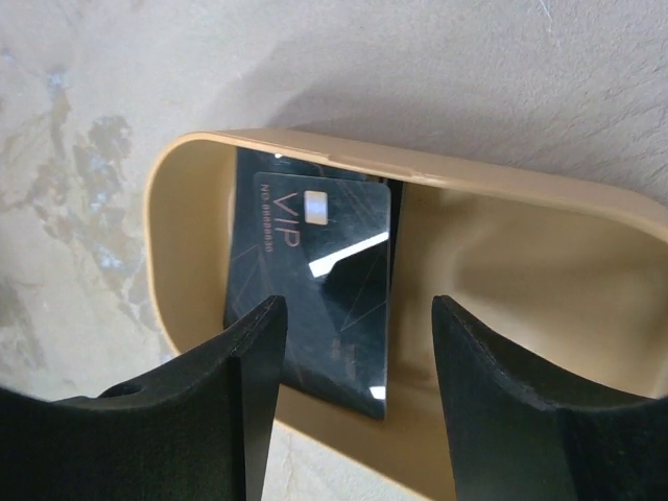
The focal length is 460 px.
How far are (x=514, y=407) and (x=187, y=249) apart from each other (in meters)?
0.151

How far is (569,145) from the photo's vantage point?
12.9 cm

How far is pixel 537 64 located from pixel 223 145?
0.108m

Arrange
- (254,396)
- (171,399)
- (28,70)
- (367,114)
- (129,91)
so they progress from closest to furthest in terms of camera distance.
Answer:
1. (171,399)
2. (254,396)
3. (367,114)
4. (129,91)
5. (28,70)

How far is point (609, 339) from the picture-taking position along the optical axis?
134mm

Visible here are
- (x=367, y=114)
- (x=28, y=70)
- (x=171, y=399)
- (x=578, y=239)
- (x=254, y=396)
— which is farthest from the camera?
(x=28, y=70)

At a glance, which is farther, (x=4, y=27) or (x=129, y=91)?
(x=4, y=27)

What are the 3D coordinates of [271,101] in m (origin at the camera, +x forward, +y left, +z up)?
(0.183, 0.024, 0.059)

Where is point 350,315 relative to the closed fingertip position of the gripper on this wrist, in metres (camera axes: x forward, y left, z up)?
(0.008, 0.002, -0.005)

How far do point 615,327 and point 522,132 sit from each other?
0.066 metres

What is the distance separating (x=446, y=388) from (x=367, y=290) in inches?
1.63

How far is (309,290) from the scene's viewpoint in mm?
163

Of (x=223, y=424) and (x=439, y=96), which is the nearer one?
(x=223, y=424)

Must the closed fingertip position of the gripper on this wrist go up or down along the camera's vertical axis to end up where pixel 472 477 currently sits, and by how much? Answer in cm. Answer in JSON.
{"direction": "down", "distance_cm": 3.1}

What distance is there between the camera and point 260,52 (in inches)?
7.09

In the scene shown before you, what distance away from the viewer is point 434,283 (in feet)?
0.530

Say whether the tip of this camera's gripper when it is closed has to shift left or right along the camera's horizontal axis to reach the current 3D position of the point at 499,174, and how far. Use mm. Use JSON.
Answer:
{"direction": "right", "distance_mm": 36}

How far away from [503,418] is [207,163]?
14.0 centimetres

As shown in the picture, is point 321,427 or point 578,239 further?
point 321,427

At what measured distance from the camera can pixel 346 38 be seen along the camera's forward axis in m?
0.159

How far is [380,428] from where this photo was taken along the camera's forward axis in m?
0.163

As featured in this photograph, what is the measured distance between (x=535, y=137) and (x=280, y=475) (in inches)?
8.48

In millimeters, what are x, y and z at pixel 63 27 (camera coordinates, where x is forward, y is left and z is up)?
(243, 139, 115)

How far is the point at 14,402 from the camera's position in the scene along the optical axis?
0.040 meters

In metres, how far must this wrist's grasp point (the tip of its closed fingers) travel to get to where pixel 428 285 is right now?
0.030

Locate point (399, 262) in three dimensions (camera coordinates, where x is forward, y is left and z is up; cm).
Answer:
(16.8, -2.4, -0.4)

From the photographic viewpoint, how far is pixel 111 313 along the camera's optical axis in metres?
0.297
